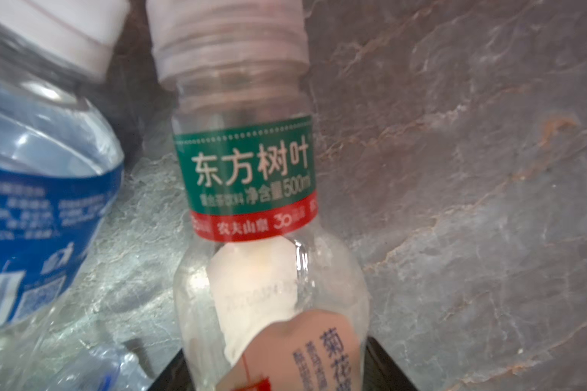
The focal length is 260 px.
Input: If this photo were mirrored horizontally, would the sunflower bottle @ 253,175 appear to the right or left of the blue-labelled bottle @ 7,207?
Output: Left
Input: From the viewpoint of someone standing in front of the camera but facing toward the lens, on which side, right or left, does the blue-labelled bottle @ 7,207 sit relative to the sunflower bottle @ 253,175?
Output: Right
